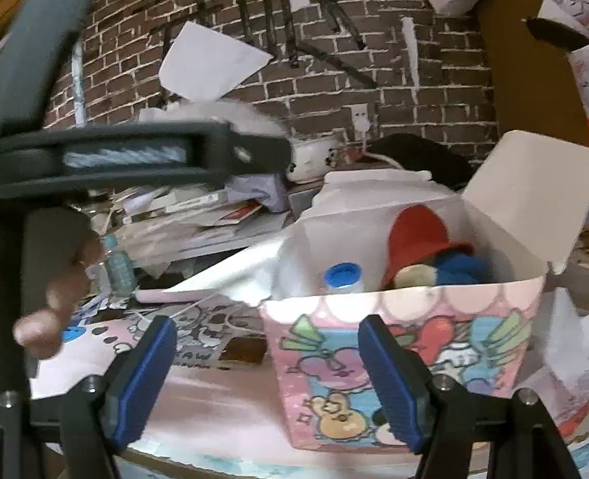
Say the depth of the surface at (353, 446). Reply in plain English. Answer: It's roughly 17.9 centimetres from the lens.
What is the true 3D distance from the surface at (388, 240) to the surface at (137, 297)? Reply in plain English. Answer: I'd say 40.4 centimetres.
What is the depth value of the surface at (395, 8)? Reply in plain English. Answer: Estimated at 60.7 centimetres.
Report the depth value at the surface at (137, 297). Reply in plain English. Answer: I'd say 46.5 centimetres.
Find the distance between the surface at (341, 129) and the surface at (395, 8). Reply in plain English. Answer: About 36.4 centimetres.
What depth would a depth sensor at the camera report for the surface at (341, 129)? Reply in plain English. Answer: Looks like 73.1 centimetres.
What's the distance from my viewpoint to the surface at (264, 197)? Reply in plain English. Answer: Maybe 52.7 centimetres.
